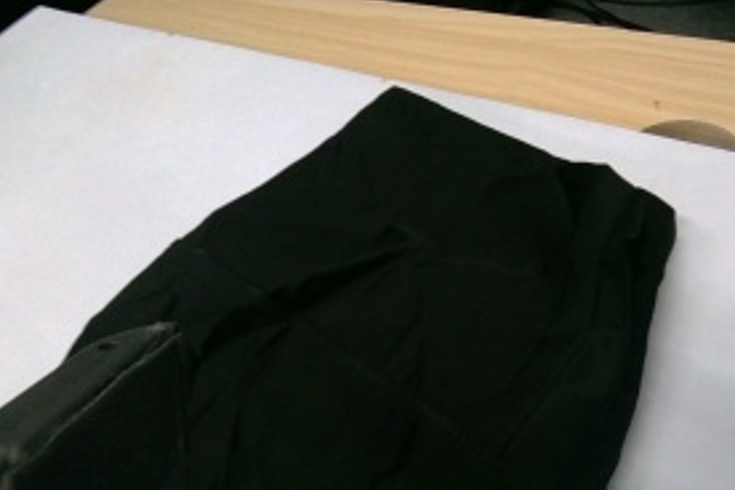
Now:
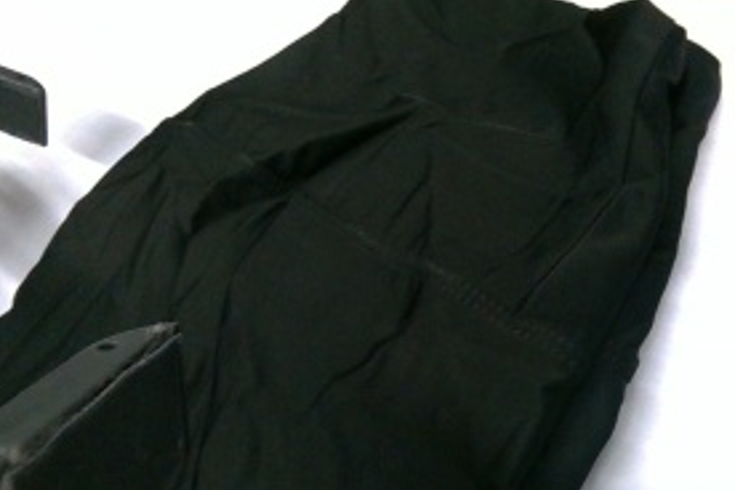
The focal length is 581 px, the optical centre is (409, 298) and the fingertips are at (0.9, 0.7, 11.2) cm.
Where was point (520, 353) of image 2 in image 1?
out of view
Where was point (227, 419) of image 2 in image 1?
out of view
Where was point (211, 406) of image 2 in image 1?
out of view
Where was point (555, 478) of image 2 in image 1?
out of view
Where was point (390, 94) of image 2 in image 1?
[383, 222]
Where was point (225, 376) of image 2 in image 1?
out of view
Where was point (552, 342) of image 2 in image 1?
[532, 484]
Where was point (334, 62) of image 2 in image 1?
[332, 186]
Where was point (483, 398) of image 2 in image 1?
out of view
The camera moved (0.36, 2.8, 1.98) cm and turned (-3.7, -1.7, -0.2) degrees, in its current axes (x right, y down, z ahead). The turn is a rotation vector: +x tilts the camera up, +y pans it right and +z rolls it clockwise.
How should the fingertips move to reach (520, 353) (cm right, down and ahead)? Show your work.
Match in image 1: out of view, so can't triangulate
Depth by eye ≈ 12.8 cm
Right of the camera = (x − centre x) × depth / focal length = (520 − 409) × 12.8 / 581 = 2.4 cm
Down from the camera = (y − centre y) × depth / focal length = (353 − 298) × 12.8 / 581 = 1.2 cm
Offset = (right, down, depth) − fingertips = (2.4, 1.2, 12.8) − (0.9, 0.7, 11.2) = (1.5, 0.5, 1.6) cm
Would the fingertips close on that exact spot? maybe
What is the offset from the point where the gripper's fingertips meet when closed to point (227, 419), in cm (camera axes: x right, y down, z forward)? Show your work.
Match in image 1: out of view, so can't triangulate
Depth by eye ≈ 15.3 cm
Right of the camera = (x − centre x) × depth / focal length = (227 − 409) × 15.3 / 581 = -4.8 cm
Down from the camera = (y − centre y) × depth / focal length = (419 − 298) × 15.3 / 581 = 3.2 cm
Offset = (right, down, depth) − fingertips = (-4.8, 3.2, 15.3) − (0.9, 0.7, 11.2) = (-5.7, 2.5, 4.1) cm
Would the fingertips close on that exact spot? no
